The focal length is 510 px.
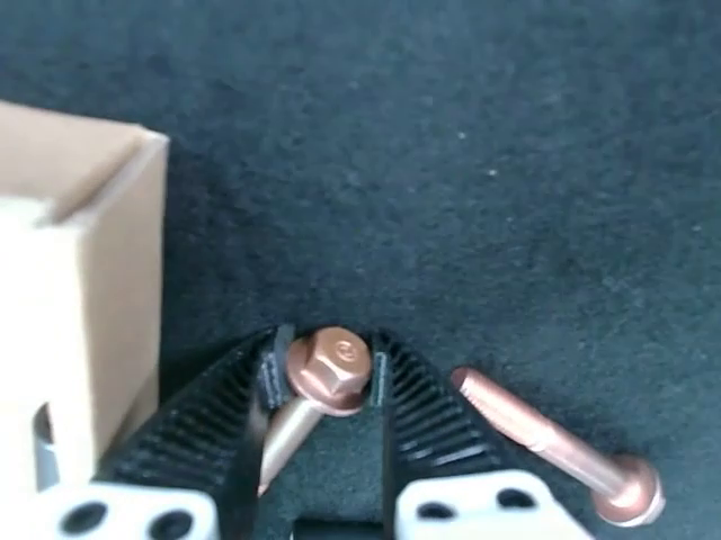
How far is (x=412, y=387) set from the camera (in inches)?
4.00

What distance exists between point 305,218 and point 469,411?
0.182 ft

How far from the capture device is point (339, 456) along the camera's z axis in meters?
0.146

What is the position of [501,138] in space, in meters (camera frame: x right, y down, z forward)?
(0.033, -0.027, 0.113)

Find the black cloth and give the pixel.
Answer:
(451,169)

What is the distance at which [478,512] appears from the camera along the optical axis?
7.4cm

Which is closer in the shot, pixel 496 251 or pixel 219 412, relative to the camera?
pixel 219 412

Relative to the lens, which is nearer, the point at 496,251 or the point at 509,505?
the point at 509,505

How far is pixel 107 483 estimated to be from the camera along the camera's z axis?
7.5 centimetres

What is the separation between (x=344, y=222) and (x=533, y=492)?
0.068 meters

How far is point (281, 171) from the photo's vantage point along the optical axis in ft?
0.376

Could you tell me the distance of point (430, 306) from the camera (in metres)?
0.130

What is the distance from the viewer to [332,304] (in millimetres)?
129

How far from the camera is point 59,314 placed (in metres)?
0.088

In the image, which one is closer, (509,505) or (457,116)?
(509,505)

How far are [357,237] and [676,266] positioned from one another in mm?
79

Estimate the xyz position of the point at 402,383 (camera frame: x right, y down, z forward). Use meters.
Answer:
(0.011, 0.024, 0.103)
